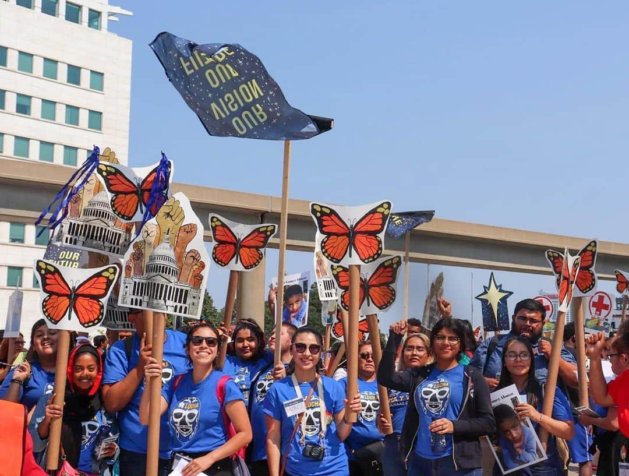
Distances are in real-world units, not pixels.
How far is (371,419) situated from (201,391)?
1920mm

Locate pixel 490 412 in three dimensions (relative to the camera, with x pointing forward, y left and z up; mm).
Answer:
(6207, -1224, -1214)

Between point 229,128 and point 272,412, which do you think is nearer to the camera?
point 272,412

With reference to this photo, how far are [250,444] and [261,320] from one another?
17.6 meters

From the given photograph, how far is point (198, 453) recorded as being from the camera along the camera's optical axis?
20.0 ft

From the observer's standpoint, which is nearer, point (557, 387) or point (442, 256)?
point (557, 387)

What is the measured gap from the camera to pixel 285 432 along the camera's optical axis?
253 inches

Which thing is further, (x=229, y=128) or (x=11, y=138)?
(x=11, y=138)

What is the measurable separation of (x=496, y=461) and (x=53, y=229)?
4244mm

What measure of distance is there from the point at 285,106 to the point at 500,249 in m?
25.9

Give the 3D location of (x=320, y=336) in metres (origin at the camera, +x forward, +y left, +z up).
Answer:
(6.66, -0.04, -0.73)

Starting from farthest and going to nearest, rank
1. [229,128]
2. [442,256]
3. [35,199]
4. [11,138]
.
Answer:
[11,138]
[442,256]
[35,199]
[229,128]

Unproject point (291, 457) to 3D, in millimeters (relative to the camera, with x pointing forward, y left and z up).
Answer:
(6340, 163, -1558)

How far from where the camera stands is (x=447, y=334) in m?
6.36

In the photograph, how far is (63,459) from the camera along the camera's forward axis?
6.07 m

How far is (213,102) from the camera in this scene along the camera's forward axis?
7773 millimetres

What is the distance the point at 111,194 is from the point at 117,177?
0.15 meters

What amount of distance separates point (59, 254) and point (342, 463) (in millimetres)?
3287

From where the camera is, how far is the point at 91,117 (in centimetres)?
6306

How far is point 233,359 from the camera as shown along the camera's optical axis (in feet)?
25.2

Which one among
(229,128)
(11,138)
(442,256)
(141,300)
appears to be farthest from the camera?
(11,138)

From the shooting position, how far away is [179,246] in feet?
21.6

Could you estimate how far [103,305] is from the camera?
21.2ft
